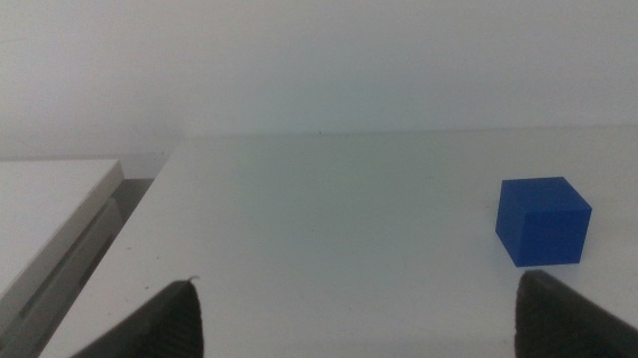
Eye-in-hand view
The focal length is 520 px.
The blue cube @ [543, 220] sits 38 cm from the camera.
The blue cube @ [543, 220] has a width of 7 cm.
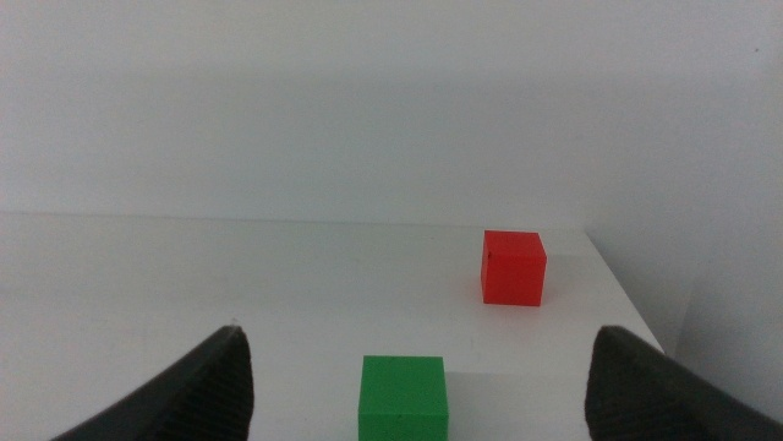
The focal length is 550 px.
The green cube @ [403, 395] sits 31 cm from the camera.
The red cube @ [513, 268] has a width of 5 cm.
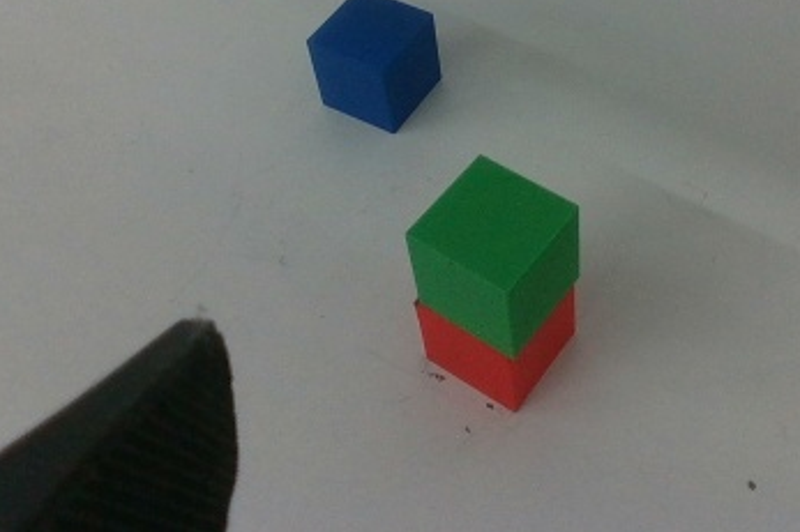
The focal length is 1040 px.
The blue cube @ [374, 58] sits 54 cm from the camera.
